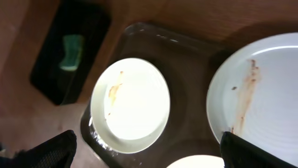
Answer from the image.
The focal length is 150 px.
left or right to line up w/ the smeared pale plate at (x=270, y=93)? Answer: Right
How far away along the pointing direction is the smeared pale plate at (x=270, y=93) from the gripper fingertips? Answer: About 11.3 cm
